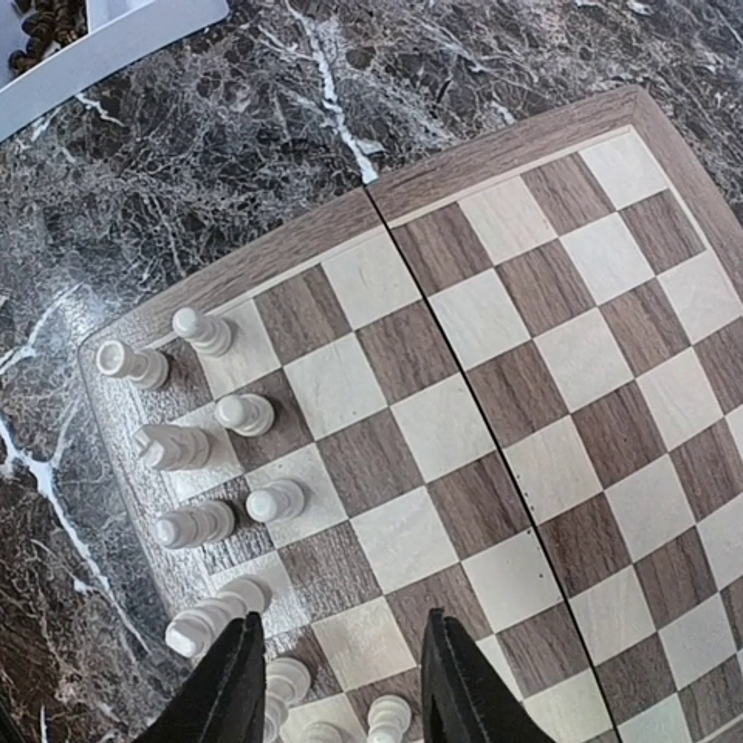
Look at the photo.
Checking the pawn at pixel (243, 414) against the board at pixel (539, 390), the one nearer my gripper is the pawn.
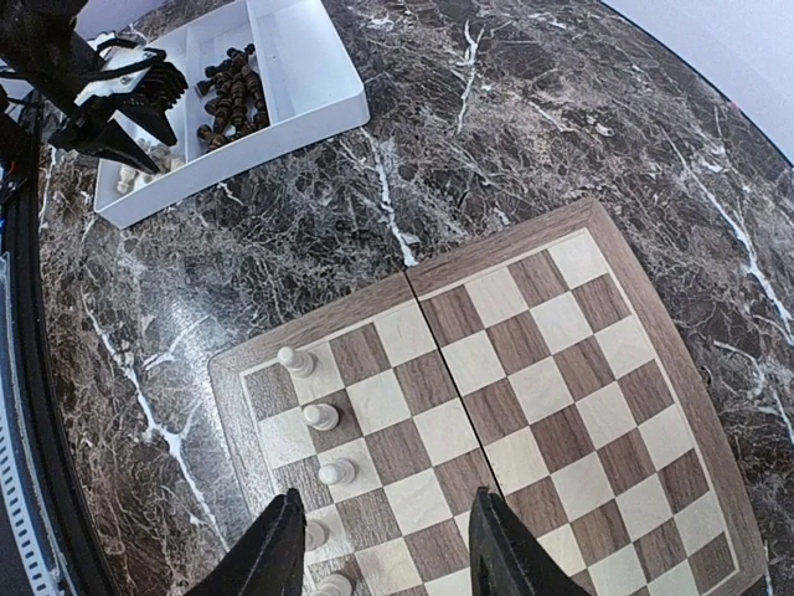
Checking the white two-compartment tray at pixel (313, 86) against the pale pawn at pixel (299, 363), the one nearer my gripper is the pale pawn.
